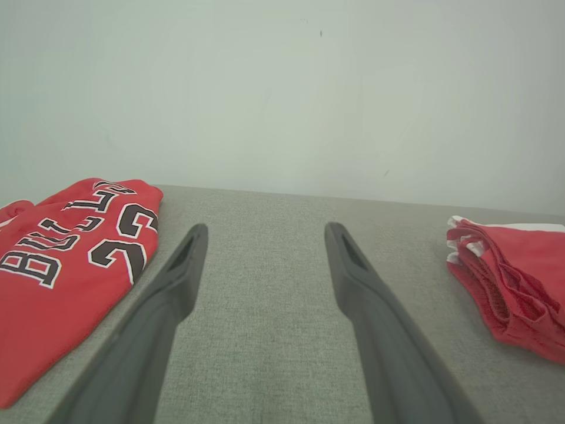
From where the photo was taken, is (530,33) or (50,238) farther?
(530,33)

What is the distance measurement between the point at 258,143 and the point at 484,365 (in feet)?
1.540

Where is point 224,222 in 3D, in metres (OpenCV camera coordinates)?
(-0.070, 0.013, 0.340)

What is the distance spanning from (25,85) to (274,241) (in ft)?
1.875

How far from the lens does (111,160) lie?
1.829 feet

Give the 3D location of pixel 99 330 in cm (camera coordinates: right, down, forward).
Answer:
(-13.4, 8.7, 20.1)

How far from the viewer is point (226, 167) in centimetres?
58.0

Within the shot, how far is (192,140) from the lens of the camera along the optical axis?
21.66 inches

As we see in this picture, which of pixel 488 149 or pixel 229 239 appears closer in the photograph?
pixel 229 239

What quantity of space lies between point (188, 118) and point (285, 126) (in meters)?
0.186

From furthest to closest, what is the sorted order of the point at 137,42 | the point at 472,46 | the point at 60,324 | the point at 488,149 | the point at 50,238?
the point at 488,149
the point at 472,46
the point at 137,42
the point at 50,238
the point at 60,324

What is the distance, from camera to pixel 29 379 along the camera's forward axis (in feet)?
0.531

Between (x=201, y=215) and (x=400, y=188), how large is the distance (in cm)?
45.3

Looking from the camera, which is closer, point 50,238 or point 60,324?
point 60,324

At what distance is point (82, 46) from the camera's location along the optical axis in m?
0.462

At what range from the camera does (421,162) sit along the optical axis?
606 millimetres

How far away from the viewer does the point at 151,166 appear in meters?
0.568

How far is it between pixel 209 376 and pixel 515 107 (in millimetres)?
701

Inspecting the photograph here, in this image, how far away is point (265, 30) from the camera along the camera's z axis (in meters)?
0.474

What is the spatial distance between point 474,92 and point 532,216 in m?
0.245

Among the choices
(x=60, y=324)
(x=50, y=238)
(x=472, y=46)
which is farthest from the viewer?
(x=472, y=46)

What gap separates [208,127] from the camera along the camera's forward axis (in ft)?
1.773

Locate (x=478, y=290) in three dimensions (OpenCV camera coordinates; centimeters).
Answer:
(17.2, 6.9, 26.2)
